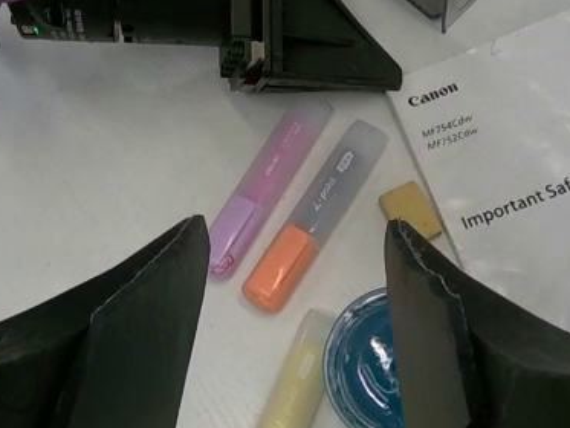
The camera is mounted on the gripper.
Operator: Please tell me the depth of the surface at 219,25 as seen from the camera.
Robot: approx. 29.8 centimeters
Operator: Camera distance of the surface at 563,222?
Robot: approx. 31.4 centimeters
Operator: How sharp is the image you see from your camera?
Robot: Slightly soft and grainy
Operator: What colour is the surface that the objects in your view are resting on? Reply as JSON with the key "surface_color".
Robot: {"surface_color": "white"}
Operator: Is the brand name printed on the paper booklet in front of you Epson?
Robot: No, the brand name printed on the booklet is Canon.
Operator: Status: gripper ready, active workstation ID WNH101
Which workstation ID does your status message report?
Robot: WNH101
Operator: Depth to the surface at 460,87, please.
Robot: approx. 34.7 centimeters
